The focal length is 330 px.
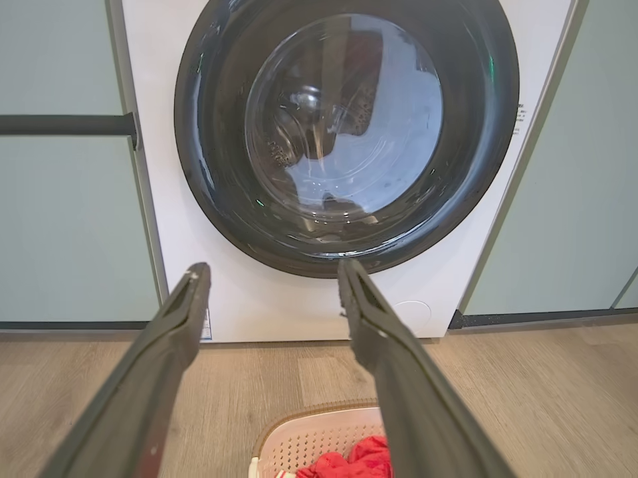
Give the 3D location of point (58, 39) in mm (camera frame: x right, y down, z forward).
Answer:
(-336, -260, 369)

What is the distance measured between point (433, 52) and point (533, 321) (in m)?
0.786

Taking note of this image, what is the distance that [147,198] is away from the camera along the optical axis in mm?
504

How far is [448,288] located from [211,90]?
1.913 ft

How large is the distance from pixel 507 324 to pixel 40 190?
1072 mm

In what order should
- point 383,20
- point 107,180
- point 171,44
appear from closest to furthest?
point 171,44, point 383,20, point 107,180

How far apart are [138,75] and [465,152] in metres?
0.486

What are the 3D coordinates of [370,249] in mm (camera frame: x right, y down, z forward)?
(87, 19, 577)

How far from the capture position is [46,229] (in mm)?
502

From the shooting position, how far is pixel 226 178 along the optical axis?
0.486m

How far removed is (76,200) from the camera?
484 mm

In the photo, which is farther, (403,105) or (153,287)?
(153,287)

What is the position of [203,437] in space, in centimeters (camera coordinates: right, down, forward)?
(-20.1, 34.7, 55.3)

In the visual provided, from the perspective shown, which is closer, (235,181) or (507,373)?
(235,181)

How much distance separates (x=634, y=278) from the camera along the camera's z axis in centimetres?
83.7

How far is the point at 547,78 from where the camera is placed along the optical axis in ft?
1.718

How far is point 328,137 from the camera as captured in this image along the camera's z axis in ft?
1.703

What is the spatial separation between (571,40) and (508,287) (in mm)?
482

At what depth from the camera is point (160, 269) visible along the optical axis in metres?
0.582

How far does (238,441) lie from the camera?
1.814ft

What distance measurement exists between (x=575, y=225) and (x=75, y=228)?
0.949m

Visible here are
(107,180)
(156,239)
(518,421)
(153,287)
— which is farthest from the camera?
(518,421)

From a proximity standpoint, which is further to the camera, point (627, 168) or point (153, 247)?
point (627, 168)
